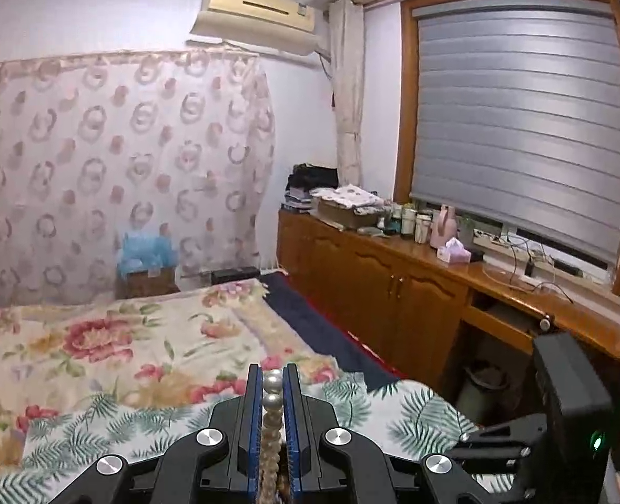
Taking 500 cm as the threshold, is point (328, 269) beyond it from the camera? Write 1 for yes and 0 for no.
0

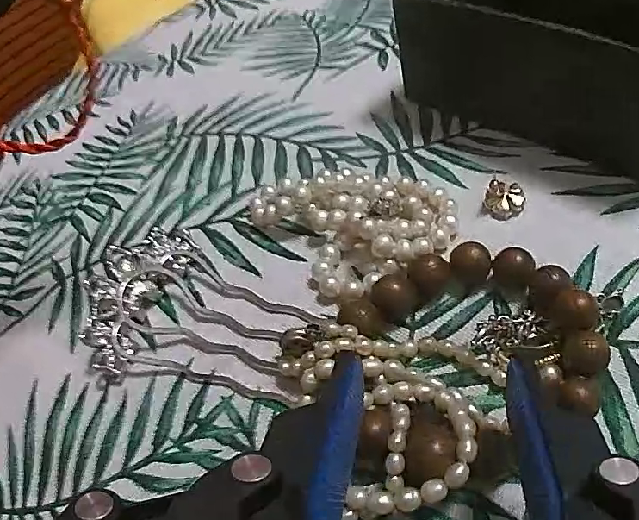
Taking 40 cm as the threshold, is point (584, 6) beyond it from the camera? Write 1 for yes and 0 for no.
0

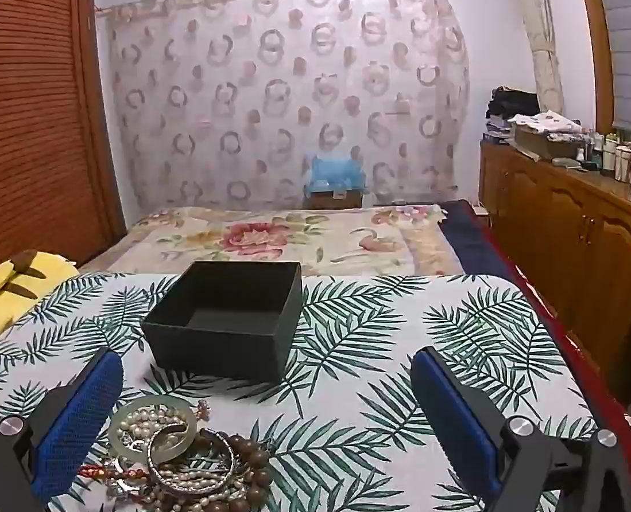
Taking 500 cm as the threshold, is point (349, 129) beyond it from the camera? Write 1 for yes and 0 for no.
0

